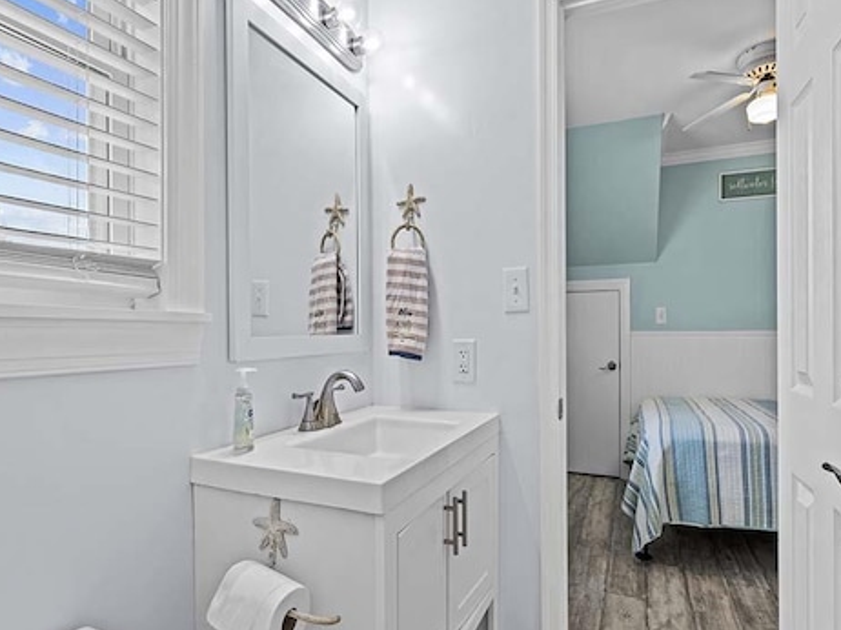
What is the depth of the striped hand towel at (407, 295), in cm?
168.7
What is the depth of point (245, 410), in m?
1.211
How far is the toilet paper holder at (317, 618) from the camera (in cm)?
92.2
